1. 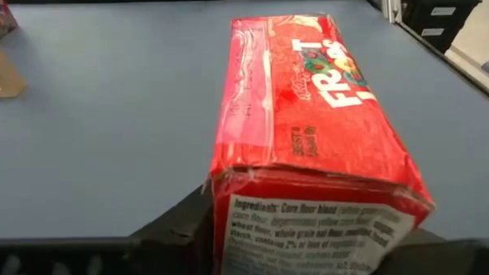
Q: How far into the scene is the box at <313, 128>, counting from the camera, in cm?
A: 6.0 cm
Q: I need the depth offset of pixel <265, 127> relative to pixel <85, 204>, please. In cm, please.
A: -12.1 cm
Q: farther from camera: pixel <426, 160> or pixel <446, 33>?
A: Pixel <446, 33>
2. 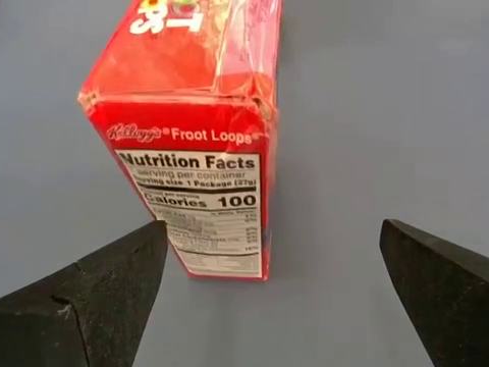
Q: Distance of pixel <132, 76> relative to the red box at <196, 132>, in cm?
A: 1.9 cm
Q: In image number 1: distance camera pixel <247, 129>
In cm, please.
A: 6.1 cm
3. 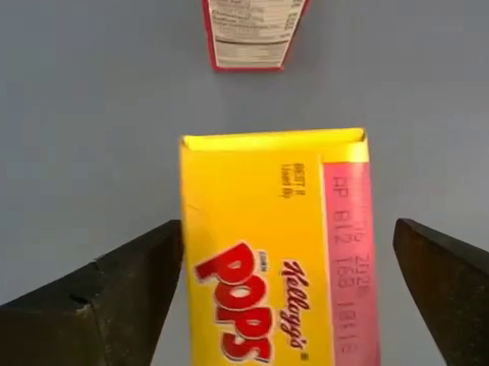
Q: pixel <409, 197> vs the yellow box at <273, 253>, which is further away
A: Pixel <409, 197>
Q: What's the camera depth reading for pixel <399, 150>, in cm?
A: 19.5 cm
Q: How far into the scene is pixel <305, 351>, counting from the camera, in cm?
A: 7.2 cm
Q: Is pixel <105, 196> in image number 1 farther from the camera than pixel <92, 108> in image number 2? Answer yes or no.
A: Yes
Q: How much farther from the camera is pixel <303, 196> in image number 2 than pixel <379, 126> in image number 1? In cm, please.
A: 13.2 cm
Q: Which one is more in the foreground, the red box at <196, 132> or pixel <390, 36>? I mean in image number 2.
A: The red box at <196, 132>
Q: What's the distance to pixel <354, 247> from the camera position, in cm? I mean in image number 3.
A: 7.1 cm
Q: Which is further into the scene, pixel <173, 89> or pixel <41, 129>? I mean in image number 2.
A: Pixel <41, 129>
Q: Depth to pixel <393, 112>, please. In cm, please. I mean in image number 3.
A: 19.5 cm
